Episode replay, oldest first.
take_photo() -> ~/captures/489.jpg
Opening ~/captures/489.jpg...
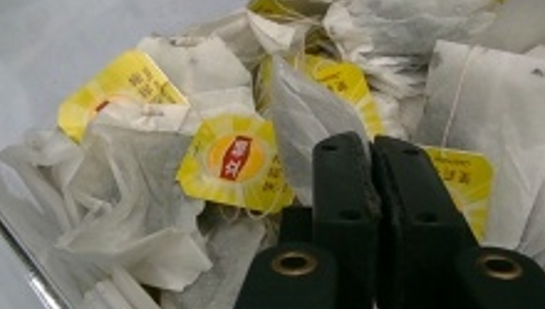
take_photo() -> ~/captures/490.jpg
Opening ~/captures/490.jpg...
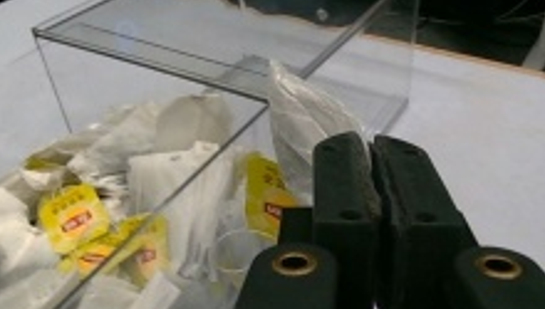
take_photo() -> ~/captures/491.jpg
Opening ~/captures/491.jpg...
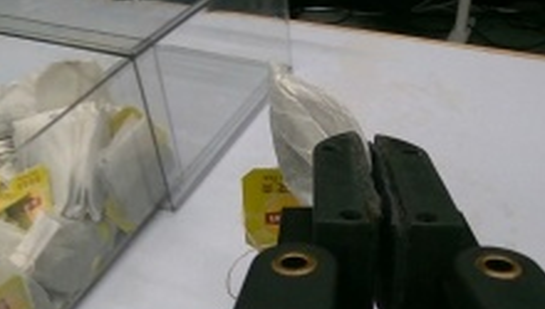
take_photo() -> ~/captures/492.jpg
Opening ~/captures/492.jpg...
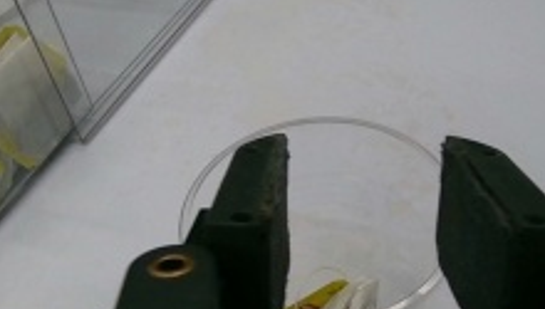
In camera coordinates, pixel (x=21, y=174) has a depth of 28 cm.
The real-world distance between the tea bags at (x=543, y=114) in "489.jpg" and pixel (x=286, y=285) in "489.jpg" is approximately 10 cm.
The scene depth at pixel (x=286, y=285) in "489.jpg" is 7 cm.
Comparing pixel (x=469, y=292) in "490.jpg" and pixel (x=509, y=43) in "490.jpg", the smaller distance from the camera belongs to pixel (x=469, y=292) in "490.jpg".
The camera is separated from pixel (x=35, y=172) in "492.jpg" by 30 cm.
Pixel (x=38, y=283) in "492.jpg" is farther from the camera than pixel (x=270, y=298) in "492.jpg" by 17 cm.
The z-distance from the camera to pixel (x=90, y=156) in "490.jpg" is 29 cm.
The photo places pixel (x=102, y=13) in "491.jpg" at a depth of 46 cm.
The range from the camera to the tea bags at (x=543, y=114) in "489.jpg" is 13 cm.
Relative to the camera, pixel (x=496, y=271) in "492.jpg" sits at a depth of 7 cm.
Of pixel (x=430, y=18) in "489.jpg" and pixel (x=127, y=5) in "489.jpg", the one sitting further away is pixel (x=127, y=5) in "489.jpg".
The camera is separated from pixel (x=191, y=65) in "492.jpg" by 36 cm.
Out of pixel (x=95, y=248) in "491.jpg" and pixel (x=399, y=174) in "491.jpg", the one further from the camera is pixel (x=95, y=248) in "491.jpg".
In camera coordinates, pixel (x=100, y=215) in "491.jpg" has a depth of 29 cm.
